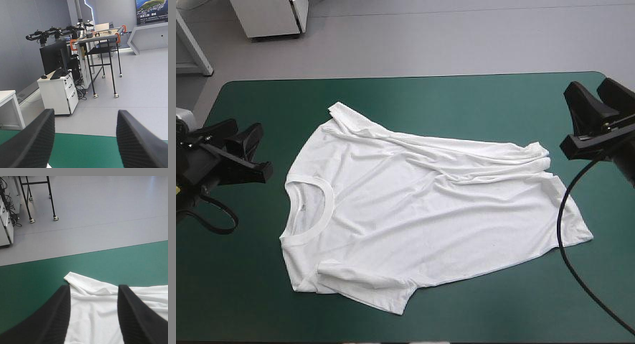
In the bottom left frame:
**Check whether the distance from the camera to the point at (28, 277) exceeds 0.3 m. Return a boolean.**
True

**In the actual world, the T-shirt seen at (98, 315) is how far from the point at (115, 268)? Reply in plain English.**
About 0.22 m apart.

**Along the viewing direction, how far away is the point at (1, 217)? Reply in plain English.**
Depth: 1.86 m.

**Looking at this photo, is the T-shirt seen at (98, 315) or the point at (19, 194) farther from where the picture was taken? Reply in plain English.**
The point at (19, 194), by depth.

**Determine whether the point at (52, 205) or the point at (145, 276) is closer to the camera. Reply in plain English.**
The point at (145, 276), I think.

